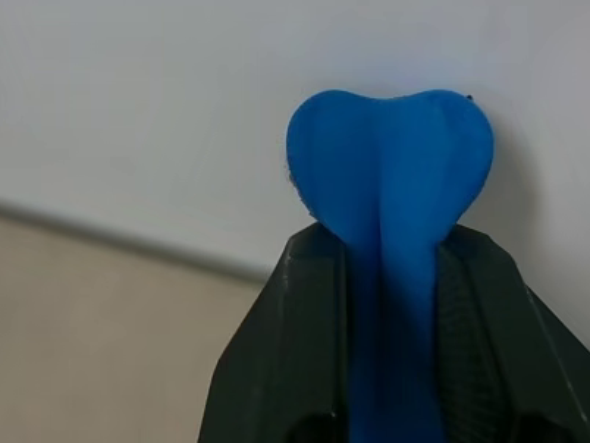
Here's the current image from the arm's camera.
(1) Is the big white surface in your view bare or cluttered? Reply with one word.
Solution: Bare
(2) What's the distance to the spot at (370, 385) from the camera position (inches)? Tell me briefly.
Solution: Estimated at 3.6 inches.
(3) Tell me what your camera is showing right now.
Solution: A smooth blue thing with a rounded, two-lobed end and a groove down its middle sits between two dark jaws. Behind it is a plain white surface, with a grey edge running at a slant. Past that edge, at the lower left, is a blurry beige area.
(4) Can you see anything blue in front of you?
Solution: Yes, something blue.
